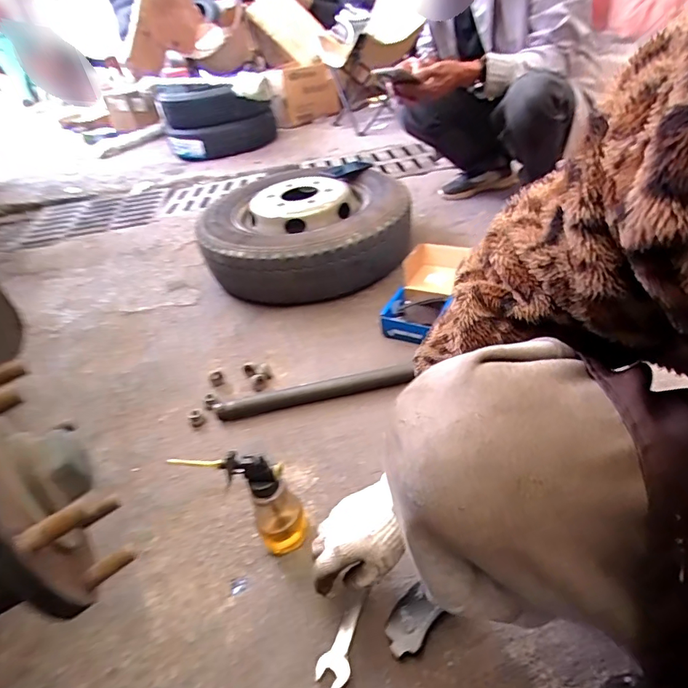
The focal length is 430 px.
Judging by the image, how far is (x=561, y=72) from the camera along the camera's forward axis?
1.017 metres

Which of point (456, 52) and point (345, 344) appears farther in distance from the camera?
point (456, 52)

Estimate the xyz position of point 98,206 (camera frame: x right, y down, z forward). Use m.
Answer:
(-1.095, -0.613, 1.906)

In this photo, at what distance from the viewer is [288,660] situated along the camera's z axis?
0.494 m

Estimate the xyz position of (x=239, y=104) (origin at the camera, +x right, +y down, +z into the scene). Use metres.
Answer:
(-0.499, -1.145, 2.049)

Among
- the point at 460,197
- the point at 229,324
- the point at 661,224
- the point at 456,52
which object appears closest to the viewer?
the point at 661,224

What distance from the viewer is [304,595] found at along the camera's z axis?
0.546 m

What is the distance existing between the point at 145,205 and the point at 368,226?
4.302 feet

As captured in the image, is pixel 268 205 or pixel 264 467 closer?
pixel 264 467

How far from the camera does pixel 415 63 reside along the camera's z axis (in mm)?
1057

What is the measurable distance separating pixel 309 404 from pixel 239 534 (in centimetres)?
26.5

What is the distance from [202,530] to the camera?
0.646 m

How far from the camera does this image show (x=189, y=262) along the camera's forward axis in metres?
1.384

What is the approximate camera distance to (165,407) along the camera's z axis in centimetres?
87.0

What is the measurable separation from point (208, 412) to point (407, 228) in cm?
68.8

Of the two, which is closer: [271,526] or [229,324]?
[271,526]

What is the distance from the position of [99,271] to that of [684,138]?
152.7 centimetres

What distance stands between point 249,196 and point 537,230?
1.119 metres

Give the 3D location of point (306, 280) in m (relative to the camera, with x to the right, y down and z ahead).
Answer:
(-0.092, -0.155, 1.054)

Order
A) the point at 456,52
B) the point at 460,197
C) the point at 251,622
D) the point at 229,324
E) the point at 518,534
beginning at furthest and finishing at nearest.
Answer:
the point at 460,197 → the point at 456,52 → the point at 229,324 → the point at 251,622 → the point at 518,534

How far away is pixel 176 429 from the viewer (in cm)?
81.3

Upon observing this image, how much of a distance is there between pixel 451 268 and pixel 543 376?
0.864 metres

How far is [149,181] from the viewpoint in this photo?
6.776 feet
